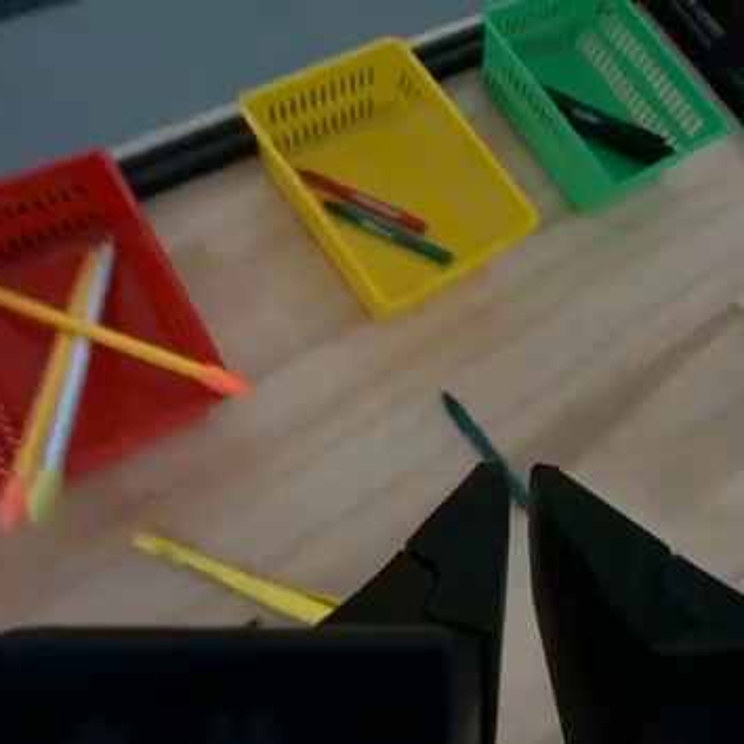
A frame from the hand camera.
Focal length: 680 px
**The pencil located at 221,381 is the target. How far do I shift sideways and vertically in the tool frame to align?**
123 mm left, 51 mm down

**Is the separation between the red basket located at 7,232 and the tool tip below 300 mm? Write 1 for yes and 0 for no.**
0

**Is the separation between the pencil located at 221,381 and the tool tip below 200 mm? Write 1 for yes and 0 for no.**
0

